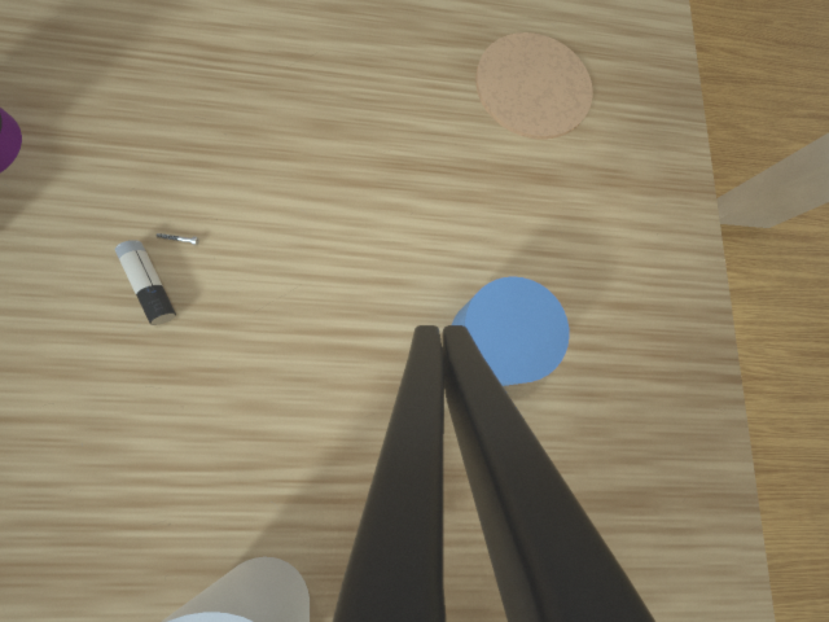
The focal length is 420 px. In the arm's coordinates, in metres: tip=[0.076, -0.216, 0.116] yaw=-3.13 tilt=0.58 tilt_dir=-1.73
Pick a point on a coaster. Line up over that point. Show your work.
Coaster: at (534, 86)
Spot straight below the gripper: (404, 376)
Error right in the image ~ 0.095 m
Error up in the image ~ 0.214 m
Image right, in the arm's axes = (cos(yaw), sin(yaw)) = (cos(-3.13), sin(-3.13)) = (-1.000, -0.012)
Image up, in the arm's axes = (-sin(yaw), cos(yaw)) = (0.012, -1.000)
Move = error right * image right + error up * image up = 0.095 * (-1.000, -0.012) + 0.214 * (0.012, -1.000) = (-0.092, -0.215) m
Goal = tip + move = (0.076, -0.216) + (-0.092, -0.215) = (-0.016, -0.431) m
Distance to move = sqrt((-0.092)**2 + (-0.215)**2) = 0.234 m
Lined up already (within 0.02 m)? 0.234 >= 0.02, so no
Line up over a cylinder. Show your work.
Cylinder: at (517, 328)
Spot straight below the gripper: (404, 376)
Error right in the image ~ 0.057 m
Error up in the image ~ 0.023 m
Image right, in the arm's axes = (cos(yaw), sin(yaw)) = (cos(-3.13), sin(-3.13)) = (-1.000, -0.012)
Image up, in the arm's axes = (-sin(yaw), cos(yaw)) = (0.012, -1.000)
Move = error right * image right + error up * image up = 0.057 * (-1.000, -0.012) + 0.023 * (0.012, -1.000) = (-0.057, -0.024) m
Goal = tip + move = (0.076, -0.216) + (-0.057, -0.024) = (0.019, -0.240) m
Distance to move = sqrt((-0.057)**2 + (-0.024)**2) = 0.062 m
Lined up already (within 0.02 m)? 0.062 >= 0.02, so no
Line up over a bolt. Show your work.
Bolt: at (193, 240)
Spot straight below the gripper: (404, 376)
Error right in the image ~ -0.130 m
Error up in the image ~ 0.081 m
Image right, in the arm's axes = (cos(yaw), sin(yaw)) = (cos(-3.13), sin(-3.13)) = (-1.000, -0.012)
Image up, in the arm's axes = (-sin(yaw), cos(yaw)) = (0.012, -1.000)
Move = error right * image right + error up * image up = -0.130 * (-1.000, -0.012) + 0.081 * (0.012, -1.000) = (0.131, -0.079) m
Goal = tip + move = (0.076, -0.216) + (0.131, -0.079) = (0.207, -0.295) m
Distance to move = sqrt(0.131**2 + (-0.079)**2) = 0.153 m
Lined up already (within 0.02 m)? 0.153 >= 0.02, so no
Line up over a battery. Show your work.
Battery: at (145, 283)
Spot straight below the gripper: (404, 376)
Error right in the image ~ -0.149 m
Error up in the image ~ 0.051 m
Image right, in the arm's axes = (cos(yaw), sin(yaw)) = (cos(-3.13), sin(-3.13)) = (-1.000, -0.012)
Image up, in the arm's axes = (-sin(yaw), cos(yaw)) = (0.012, -1.000)
Move = error right * image right + error up * image up = -0.149 * (-1.000, -0.012) + 0.051 * (0.012, -1.000) = (0.150, -0.049) m
Goal = tip + move = (0.076, -0.216) + (0.150, -0.049) = (0.226, -0.265) m
Distance to move = sqrt(0.150**2 + (-0.049)**2) = 0.158 m
Lined up already (within 0.02 m)? 0.158 >= 0.02, so no
